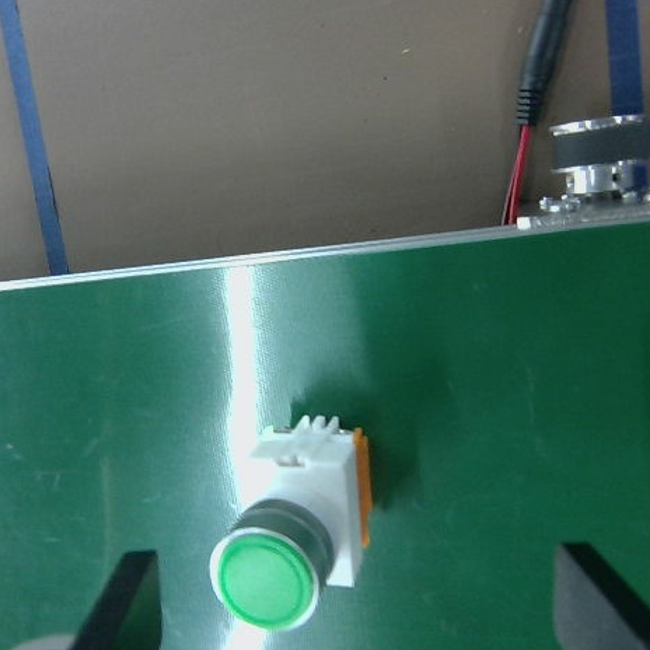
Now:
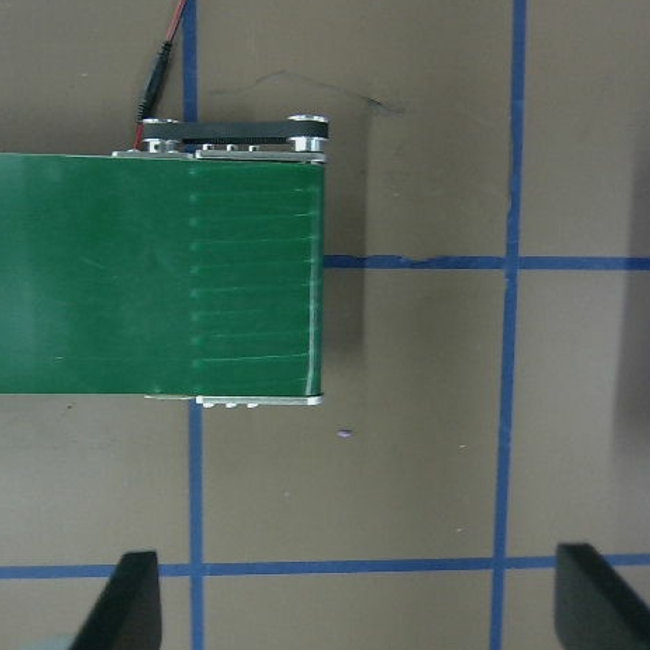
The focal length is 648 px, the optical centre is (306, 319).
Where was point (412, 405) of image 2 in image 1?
out of view
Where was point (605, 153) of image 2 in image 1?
out of view
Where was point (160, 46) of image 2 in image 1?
out of view
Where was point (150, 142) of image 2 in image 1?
[575, 173]
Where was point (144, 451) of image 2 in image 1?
out of view
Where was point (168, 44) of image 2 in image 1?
out of view
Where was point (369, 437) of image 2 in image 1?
out of view
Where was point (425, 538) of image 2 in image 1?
out of view
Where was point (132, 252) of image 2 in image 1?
[577, 428]
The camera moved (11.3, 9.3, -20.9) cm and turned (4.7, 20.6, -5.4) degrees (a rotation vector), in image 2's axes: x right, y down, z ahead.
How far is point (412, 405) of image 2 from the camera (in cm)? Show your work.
In image 1: out of view, so can't triangulate
Estimated depth ~ 49.7 cm
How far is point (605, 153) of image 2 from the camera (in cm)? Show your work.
In image 1: out of view, so can't triangulate
Estimated depth ~ 48.2 cm
